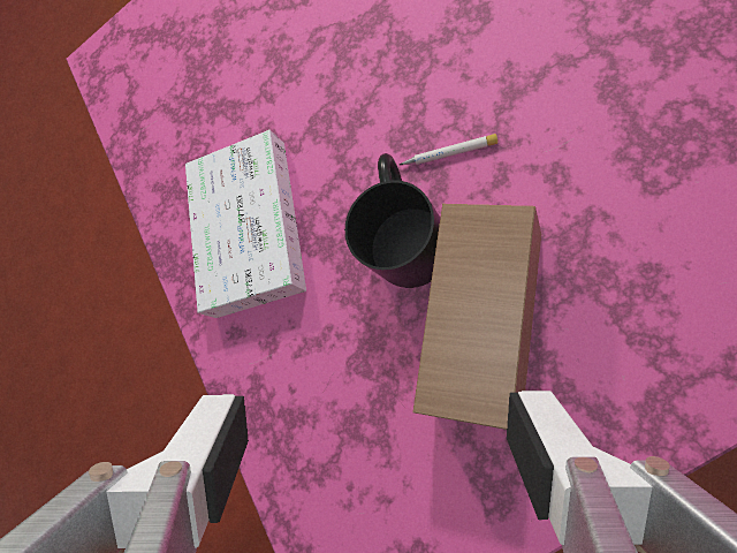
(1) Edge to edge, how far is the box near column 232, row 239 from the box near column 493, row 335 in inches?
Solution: 5.2
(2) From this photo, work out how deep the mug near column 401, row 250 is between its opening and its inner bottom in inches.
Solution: 2.2
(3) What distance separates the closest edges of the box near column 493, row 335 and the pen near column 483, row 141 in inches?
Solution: 2.7
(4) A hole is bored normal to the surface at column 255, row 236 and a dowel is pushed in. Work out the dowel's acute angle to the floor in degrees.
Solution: 90
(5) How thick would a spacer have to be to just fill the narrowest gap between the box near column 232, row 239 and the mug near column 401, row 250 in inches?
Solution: 2.7
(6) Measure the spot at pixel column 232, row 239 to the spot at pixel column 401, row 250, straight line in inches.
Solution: 6.3
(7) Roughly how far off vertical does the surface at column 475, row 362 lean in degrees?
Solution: 90
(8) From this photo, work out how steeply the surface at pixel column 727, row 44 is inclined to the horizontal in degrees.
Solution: 0
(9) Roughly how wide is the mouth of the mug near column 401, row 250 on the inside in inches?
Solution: 2.6
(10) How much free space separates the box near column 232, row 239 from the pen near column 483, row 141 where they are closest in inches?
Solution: 4.3
